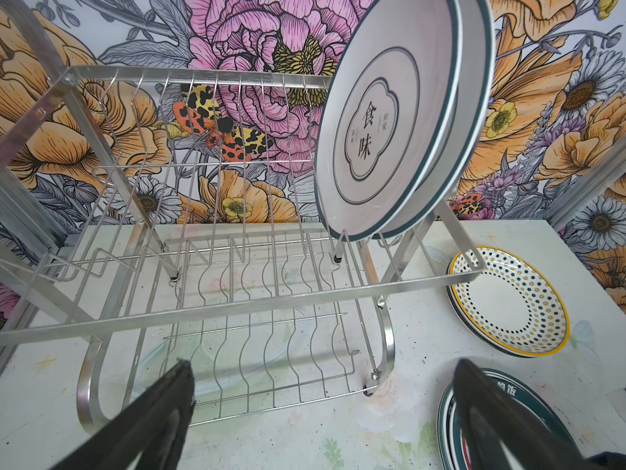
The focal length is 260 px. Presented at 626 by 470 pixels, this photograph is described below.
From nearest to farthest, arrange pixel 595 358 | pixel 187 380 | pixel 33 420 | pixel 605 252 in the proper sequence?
pixel 187 380
pixel 33 420
pixel 595 358
pixel 605 252

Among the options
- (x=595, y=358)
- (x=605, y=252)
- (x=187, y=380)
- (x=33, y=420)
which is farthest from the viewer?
(x=605, y=252)

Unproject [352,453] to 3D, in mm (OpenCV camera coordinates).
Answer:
(54, 276, 365)

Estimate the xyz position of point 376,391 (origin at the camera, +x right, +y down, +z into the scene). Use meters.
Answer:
(0.098, 0.226, 0.411)

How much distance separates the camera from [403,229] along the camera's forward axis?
17.2 centimetres

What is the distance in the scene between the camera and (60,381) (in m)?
0.39

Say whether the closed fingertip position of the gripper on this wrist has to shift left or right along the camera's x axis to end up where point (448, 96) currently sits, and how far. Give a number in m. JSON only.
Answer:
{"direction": "right", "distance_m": 0.063}

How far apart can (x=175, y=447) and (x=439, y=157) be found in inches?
6.34

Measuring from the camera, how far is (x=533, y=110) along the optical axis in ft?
1.55

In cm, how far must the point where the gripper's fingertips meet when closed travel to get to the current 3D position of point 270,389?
35.5

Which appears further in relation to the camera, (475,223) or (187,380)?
(475,223)

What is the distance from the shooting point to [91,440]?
6.6cm

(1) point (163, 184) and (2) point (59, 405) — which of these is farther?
(1) point (163, 184)

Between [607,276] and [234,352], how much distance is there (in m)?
0.87

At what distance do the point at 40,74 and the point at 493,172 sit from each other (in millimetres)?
802

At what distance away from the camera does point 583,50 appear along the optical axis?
0.40 metres

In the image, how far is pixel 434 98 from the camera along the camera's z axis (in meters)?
0.14

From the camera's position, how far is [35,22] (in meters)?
0.22

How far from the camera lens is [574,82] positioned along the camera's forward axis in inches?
17.32

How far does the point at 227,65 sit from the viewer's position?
0.37m

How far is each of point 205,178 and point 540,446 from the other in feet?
1.74

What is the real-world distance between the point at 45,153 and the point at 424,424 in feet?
2.31

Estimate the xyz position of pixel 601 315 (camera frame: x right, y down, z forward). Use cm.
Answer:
(60.1, 15.6, 52.7)

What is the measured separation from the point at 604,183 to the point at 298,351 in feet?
2.62

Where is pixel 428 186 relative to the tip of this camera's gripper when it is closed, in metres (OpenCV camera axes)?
(0.064, -0.075, 0.055)

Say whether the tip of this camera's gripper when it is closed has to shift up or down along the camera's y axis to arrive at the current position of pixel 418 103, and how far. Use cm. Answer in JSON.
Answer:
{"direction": "up", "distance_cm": 12.3}

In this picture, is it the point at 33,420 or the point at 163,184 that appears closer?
the point at 33,420
